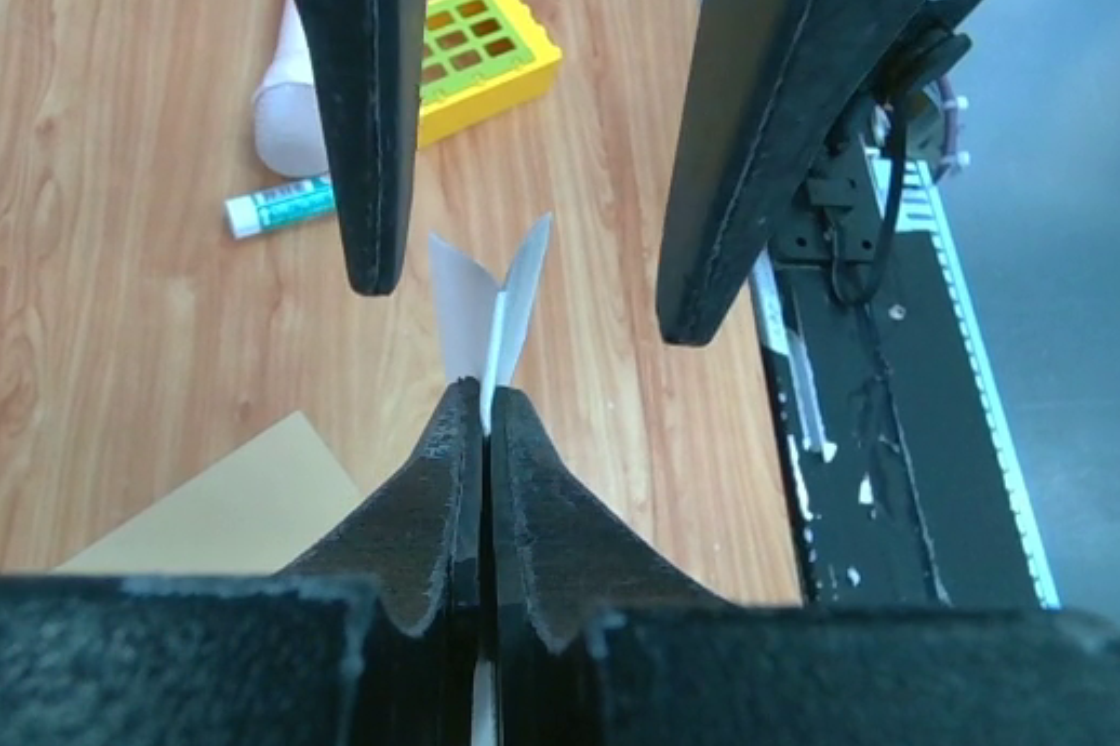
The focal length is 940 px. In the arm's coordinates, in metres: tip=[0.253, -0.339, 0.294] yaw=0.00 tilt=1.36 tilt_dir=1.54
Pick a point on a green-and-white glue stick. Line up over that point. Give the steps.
Green-and-white glue stick: at (299, 202)
Where the gripper would land: (399, 632)
Gap right in the picture ≈ -0.061 m
Gap up in the picture ≈ 0.197 m
Picture right, in the arm's axes = (cos(yaw), sin(yaw)) = (cos(0.00), sin(0.00)) = (1.000, 0.000)
Picture up, in the arm's axes = (-sin(yaw), cos(yaw)) = (0.000, 1.000)
Move = gap right × picture right + gap up × picture up = -0.061 × (1.000, 0.000) + 0.197 × (0.000, 1.000) = (-0.061, 0.197) m
New position = tip + move = (0.253, -0.339) + (-0.061, 0.197) = (0.192, -0.142) m
Length of the move = √((-0.061)² + 0.197²) = 0.206 m
Lined up before moving (within 0.02 m)? 0.206 ≥ 0.02, so no
